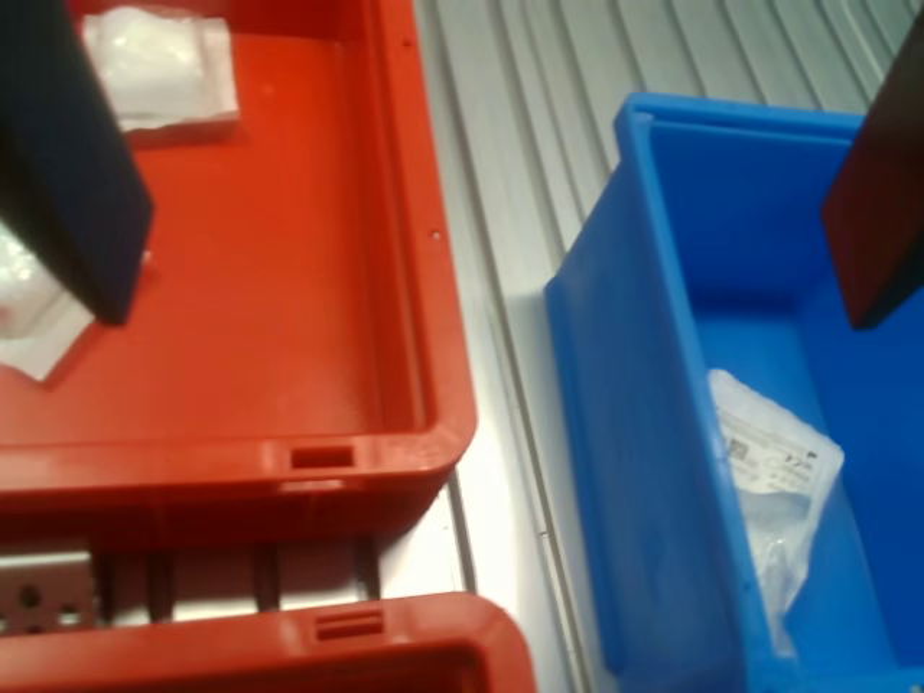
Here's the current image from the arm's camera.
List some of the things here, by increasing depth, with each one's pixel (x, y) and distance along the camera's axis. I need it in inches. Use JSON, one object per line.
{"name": "red plastic bin", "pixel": [454, 643], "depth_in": 10.9}
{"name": "metal bracket with holes", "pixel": [44, 586], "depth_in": 11.8}
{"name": "white plastic package", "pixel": [41, 319], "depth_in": 14.5}
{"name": "white plastic package", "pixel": [784, 471], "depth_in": 15.2}
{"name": "red plastic bin", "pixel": [290, 361], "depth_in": 15.5}
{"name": "white plastic package", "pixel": [156, 71], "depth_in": 16.3}
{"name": "blue plastic bin", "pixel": [705, 247], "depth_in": 17.0}

